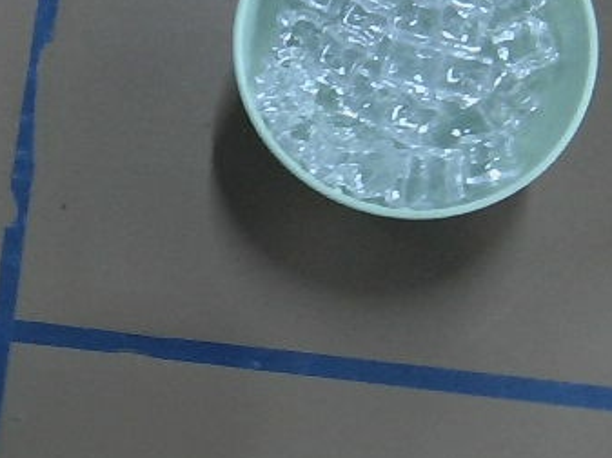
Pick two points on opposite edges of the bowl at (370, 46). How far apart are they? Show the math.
Physical size ≈ 13.6 cm
Edges: (233, 46), (596, 46)
Apparent size = 596 - 233 = 363 px
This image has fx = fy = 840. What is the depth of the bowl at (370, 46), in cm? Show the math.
Depth = focal length · physical size / apparent size = 840 · 13.6 / 363 = 31.5 cm
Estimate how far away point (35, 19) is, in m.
0.389
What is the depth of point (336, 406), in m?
0.358
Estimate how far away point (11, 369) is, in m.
0.369
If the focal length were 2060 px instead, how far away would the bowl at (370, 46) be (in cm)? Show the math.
Depth = focal length · physical size / apparent size = 2060 · 13.6 / 363 = 77.2 cm
